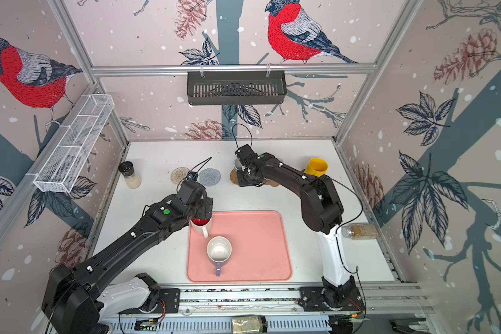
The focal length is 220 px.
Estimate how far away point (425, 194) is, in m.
0.73
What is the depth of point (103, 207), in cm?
103.7
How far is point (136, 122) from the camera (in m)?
1.19
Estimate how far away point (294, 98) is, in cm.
109.3
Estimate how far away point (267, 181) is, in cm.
71.3
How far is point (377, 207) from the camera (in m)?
0.97
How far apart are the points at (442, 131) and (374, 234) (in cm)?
41.5
